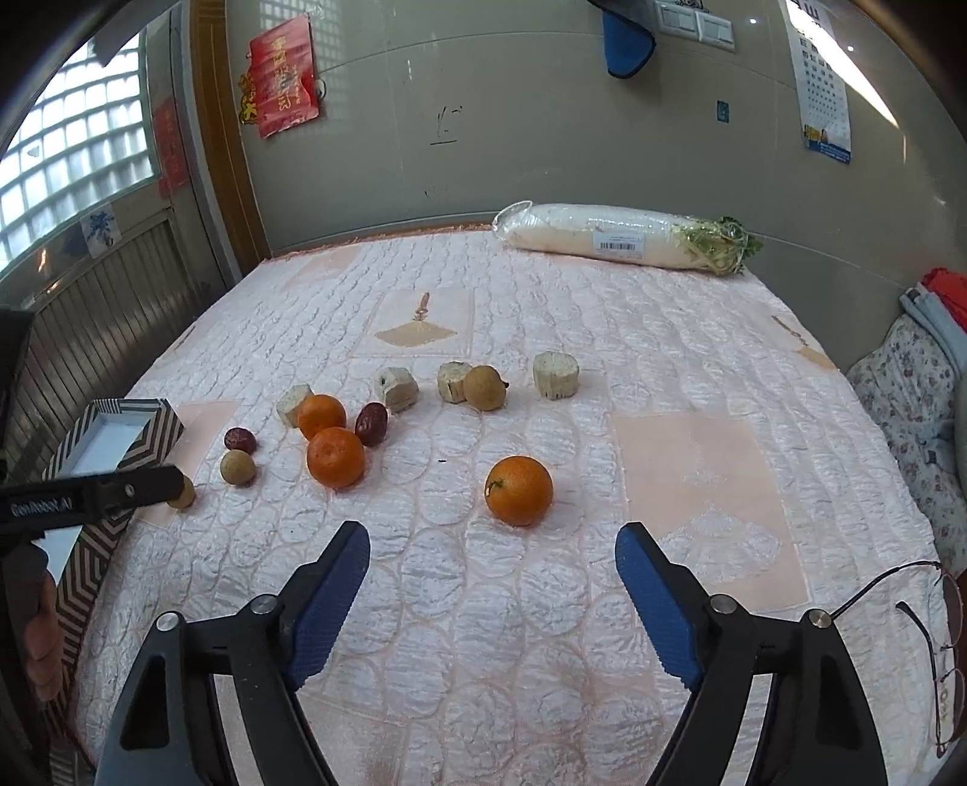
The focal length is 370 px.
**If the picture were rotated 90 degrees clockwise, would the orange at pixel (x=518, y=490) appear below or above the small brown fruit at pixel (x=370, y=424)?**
below

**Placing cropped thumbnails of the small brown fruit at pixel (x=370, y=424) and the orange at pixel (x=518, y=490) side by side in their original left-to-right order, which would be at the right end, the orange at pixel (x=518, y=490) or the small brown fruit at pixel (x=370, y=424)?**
the orange

